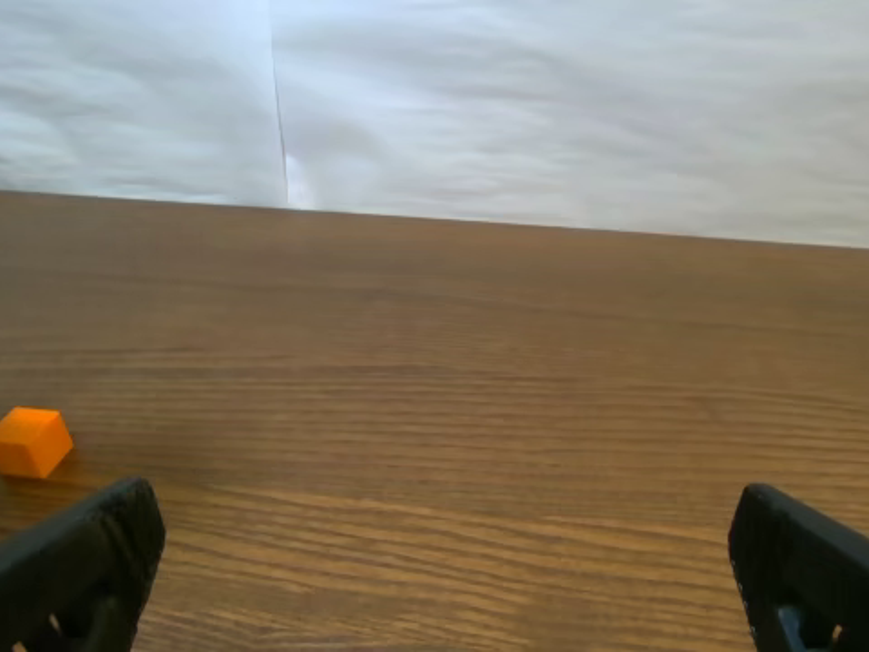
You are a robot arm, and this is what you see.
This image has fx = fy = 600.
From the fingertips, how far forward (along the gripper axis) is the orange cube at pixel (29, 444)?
16.7 cm
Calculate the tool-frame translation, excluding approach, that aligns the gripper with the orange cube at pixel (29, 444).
22.0 cm left / 12.5 cm down
